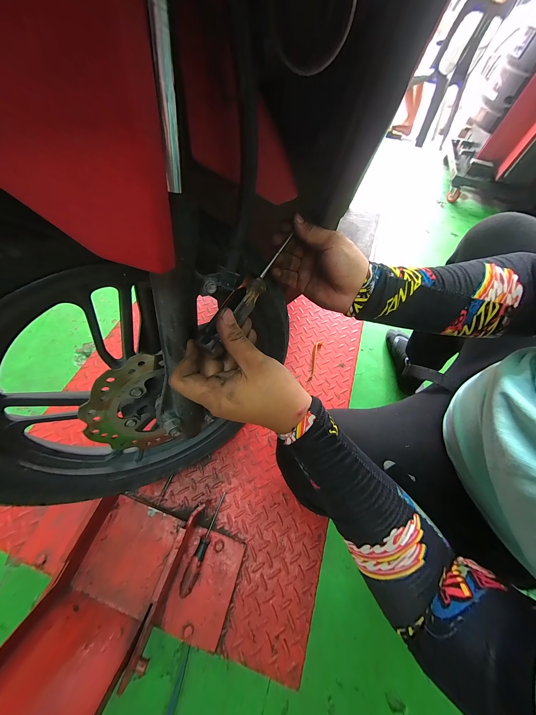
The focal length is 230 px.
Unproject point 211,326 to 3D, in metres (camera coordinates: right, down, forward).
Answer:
(-0.055, -0.030, 0.220)

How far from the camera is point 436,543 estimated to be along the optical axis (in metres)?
0.225

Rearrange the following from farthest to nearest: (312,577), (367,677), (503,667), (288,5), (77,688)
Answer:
1. (367,677)
2. (312,577)
3. (77,688)
4. (288,5)
5. (503,667)

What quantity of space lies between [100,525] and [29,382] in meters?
0.607

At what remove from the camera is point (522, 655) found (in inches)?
5.96

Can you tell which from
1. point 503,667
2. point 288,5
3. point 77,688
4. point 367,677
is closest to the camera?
point 503,667

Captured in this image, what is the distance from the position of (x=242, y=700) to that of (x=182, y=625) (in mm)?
451

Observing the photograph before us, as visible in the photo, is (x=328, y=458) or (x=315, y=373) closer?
(x=328, y=458)

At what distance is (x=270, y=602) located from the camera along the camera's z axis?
16.71 inches

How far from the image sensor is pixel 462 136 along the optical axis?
1.511 m

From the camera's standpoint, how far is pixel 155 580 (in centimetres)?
42.5

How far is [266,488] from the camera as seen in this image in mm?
507

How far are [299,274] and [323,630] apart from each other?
772 mm

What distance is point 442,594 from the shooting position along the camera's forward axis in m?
0.203

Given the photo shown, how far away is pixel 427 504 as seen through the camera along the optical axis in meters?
0.304

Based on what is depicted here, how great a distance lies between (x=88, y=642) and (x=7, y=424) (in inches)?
15.44

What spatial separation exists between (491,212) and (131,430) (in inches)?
87.24

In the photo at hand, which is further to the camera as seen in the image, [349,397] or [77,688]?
[349,397]

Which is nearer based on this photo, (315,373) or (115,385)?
(115,385)

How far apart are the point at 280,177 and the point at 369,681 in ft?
3.167

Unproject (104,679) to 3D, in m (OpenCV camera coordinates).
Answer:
(-0.237, 0.467, 0.328)

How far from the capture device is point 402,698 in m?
0.496

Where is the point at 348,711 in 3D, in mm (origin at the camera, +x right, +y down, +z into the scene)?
(170, 746, 477)
